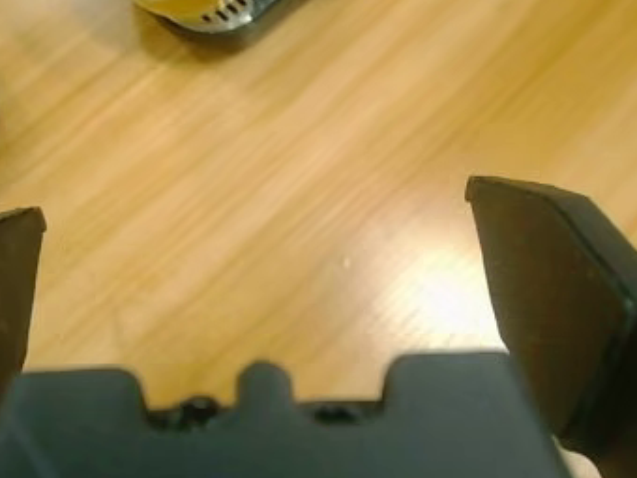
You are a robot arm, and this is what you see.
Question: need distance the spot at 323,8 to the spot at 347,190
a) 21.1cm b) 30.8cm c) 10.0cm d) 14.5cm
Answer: c) 10.0cm

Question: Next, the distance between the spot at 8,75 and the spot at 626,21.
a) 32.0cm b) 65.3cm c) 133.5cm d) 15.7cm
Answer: a) 32.0cm

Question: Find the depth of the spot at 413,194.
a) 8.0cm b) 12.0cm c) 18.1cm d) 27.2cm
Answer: d) 27.2cm

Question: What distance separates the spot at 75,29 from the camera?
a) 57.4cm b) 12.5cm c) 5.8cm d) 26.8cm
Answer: d) 26.8cm

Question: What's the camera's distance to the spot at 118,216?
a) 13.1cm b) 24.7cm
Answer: b) 24.7cm

